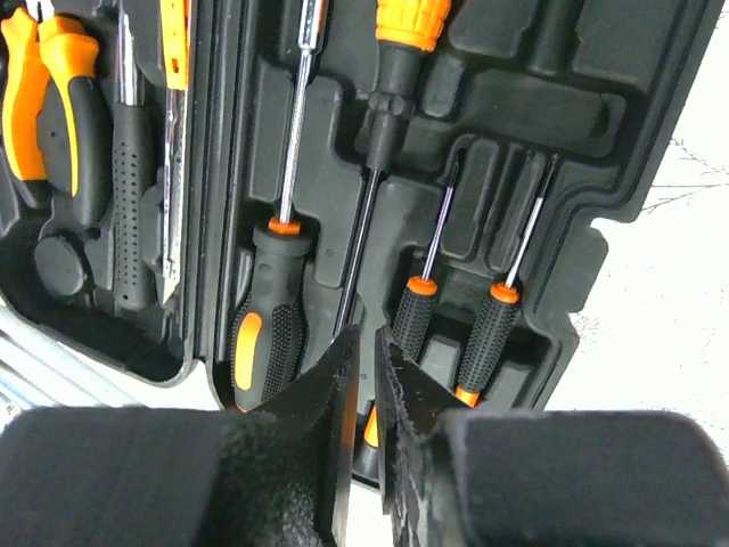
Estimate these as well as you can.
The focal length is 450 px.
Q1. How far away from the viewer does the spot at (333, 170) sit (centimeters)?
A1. 16.9cm

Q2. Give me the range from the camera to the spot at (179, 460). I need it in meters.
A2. 0.032m

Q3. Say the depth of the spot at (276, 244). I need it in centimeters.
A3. 18.1cm

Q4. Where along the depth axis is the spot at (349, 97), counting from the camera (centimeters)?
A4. 16.2cm

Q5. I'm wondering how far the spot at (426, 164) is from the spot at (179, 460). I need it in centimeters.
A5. 14.7cm

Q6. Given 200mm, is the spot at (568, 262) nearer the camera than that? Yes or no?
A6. yes

